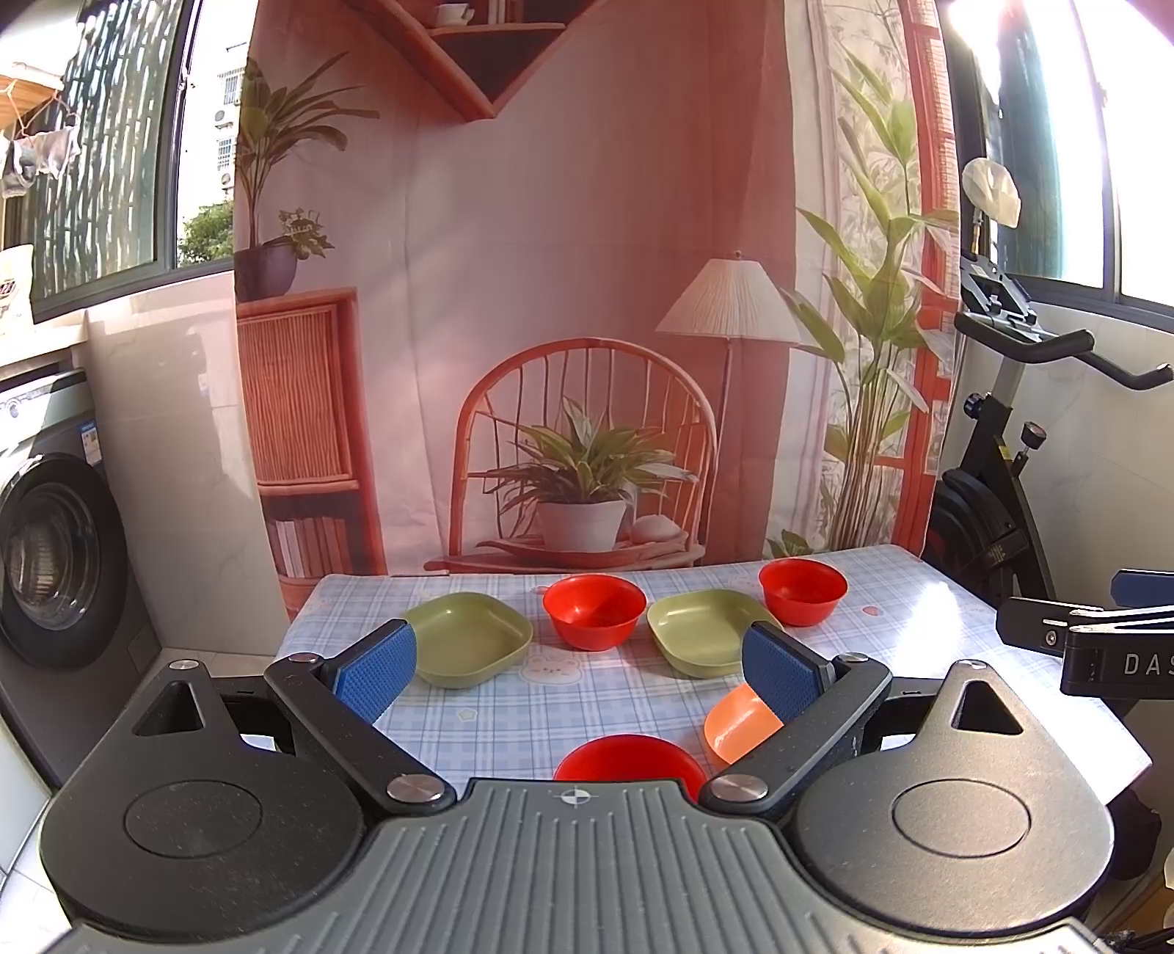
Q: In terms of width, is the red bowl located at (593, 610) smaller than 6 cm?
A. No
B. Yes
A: A.
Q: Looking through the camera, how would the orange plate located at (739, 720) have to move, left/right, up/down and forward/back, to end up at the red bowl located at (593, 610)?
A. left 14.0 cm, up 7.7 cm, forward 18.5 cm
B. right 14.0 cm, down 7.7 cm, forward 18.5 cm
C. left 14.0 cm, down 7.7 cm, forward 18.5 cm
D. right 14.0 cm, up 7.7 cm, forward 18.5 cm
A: A.
